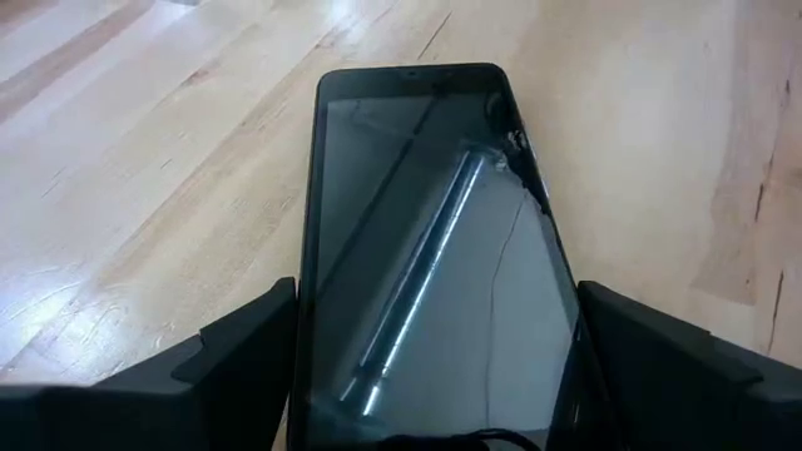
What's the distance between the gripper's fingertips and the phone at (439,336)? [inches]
0.9
